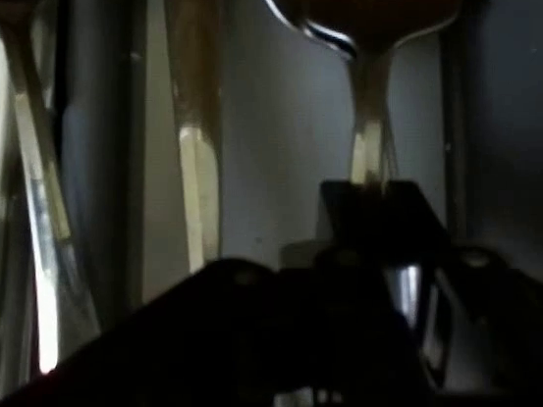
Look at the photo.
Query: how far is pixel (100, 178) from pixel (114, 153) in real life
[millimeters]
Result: 8 mm
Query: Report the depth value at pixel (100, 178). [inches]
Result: 7.3 in
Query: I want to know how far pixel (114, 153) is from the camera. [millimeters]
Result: 189 mm
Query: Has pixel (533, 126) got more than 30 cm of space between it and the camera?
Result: no
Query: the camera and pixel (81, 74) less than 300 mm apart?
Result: yes
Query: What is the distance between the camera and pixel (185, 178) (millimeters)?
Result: 193 mm
